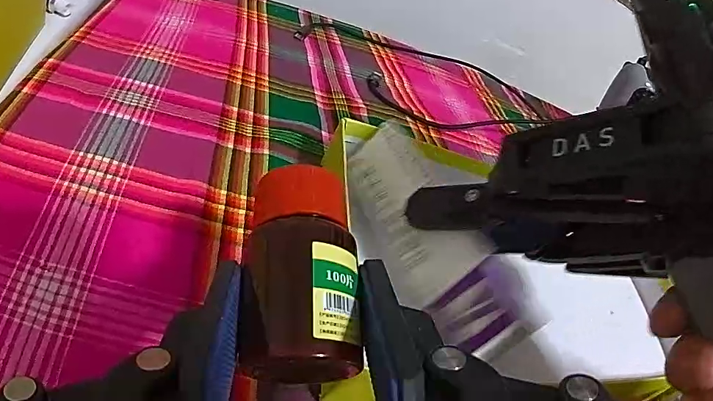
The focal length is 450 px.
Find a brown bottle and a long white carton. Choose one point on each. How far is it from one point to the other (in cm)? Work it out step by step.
Brown bottle: at (302, 286), depth ≈ 10.1 cm
Long white carton: at (398, 219), depth ≈ 19.5 cm
Gap across the image ≈ 4.3 cm
Depth gap = 19.5 - 10.1 = 9.4 cm
Distance = √(gap across the image² + depth gap²) = √(4.3² + 9.4²) = 10.3 cm
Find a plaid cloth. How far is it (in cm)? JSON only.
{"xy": [100, 153], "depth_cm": 21.4}
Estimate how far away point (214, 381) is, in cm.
7.6
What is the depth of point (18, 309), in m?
0.137
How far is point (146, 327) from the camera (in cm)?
15.3
